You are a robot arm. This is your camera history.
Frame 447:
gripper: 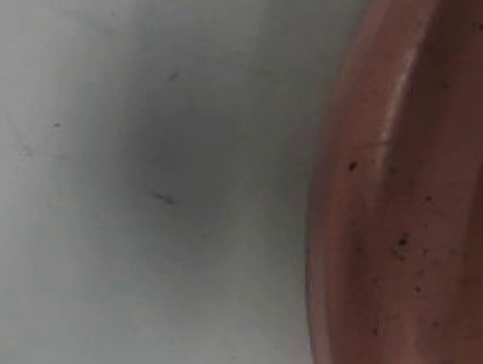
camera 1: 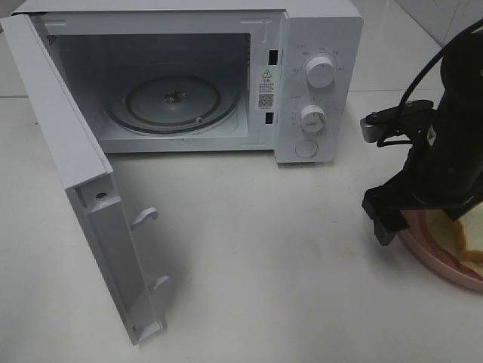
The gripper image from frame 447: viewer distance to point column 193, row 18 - 17 centimetres
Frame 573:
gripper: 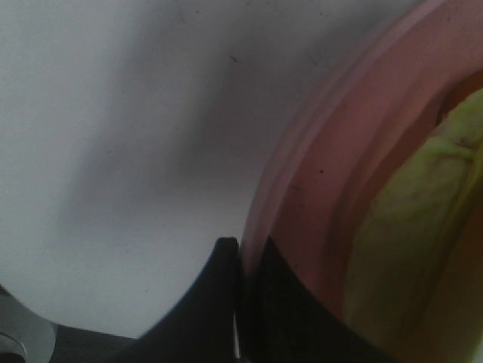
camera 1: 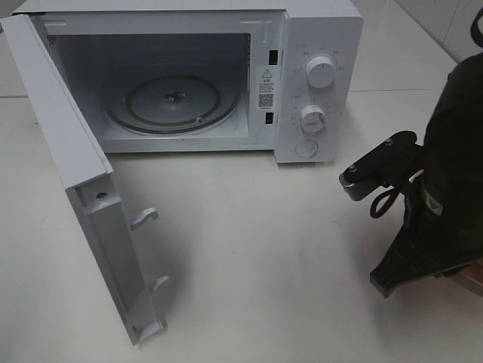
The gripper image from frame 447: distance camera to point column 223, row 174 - 18 centimetres
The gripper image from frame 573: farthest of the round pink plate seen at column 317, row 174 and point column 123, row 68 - point column 123, row 68
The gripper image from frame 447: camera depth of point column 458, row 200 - 18 centimetres
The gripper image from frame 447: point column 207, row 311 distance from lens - 19 centimetres
